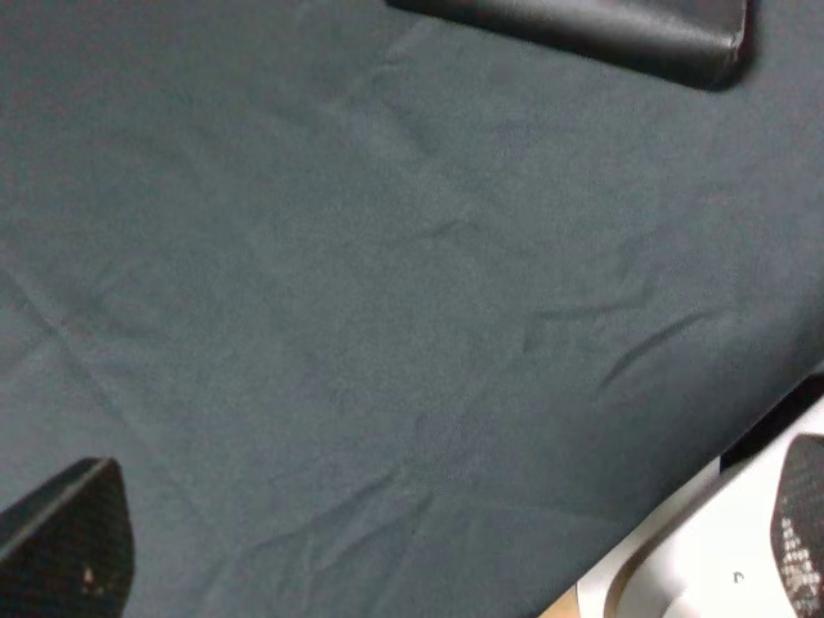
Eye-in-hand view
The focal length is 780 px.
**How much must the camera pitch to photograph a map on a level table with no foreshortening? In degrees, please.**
10

